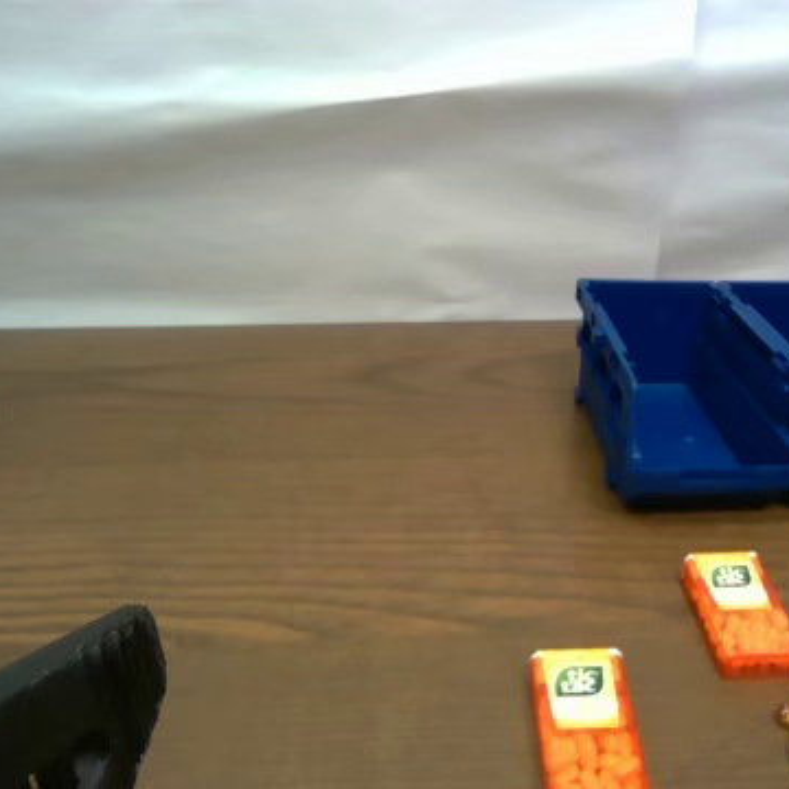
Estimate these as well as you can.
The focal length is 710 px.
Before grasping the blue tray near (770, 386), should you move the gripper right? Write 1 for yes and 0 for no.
1
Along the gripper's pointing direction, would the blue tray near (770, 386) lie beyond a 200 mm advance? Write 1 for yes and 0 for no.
1
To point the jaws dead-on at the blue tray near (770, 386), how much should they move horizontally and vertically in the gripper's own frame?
right by 141 mm and down by 102 mm
